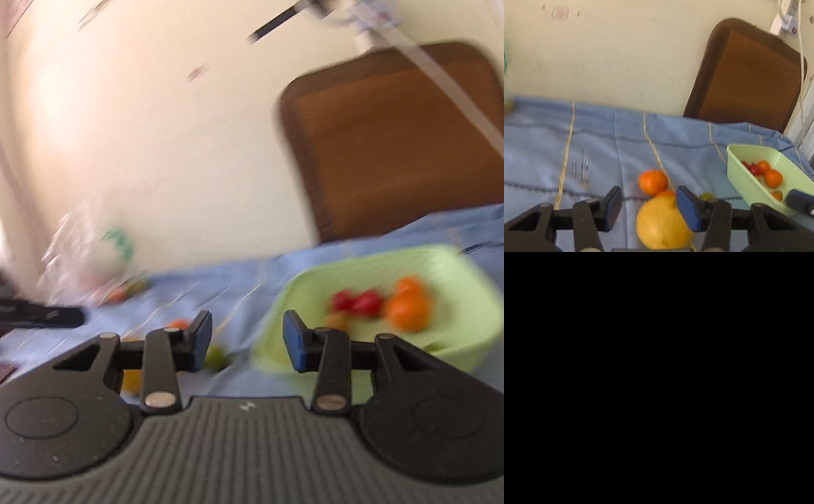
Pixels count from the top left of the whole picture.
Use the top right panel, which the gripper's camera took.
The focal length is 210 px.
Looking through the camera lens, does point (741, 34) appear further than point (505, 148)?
Yes

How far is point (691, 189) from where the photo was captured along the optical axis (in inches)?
12.13

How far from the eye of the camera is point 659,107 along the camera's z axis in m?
0.503

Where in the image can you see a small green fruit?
(707, 197)

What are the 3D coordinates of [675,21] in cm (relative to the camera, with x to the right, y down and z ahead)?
(3.8, -22.5, 41.1)

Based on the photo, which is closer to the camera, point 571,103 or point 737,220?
point 737,220

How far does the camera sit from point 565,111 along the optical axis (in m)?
0.416

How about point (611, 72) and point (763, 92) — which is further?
point (763, 92)

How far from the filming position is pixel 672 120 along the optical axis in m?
0.491

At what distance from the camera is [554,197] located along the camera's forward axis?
0.220 m

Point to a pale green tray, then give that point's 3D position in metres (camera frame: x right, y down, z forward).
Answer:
(798, 173), at (0.295, 0.093, 0.360)

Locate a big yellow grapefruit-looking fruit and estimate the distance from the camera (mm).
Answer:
[660, 227], 180 mm

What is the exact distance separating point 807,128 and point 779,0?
1.435ft

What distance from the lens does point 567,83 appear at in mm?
422

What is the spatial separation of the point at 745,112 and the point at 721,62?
0.559 ft

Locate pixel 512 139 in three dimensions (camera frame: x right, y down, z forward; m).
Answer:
(-0.244, 0.018, 0.287)

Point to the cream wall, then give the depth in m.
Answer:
(605, 47), 0.407 m

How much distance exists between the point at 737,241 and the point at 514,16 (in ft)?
1.848

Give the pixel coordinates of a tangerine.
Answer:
(652, 182)

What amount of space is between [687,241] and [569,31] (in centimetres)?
41.8

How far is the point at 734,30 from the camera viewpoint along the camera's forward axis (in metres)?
0.415

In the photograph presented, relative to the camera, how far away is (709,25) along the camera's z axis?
0.427m
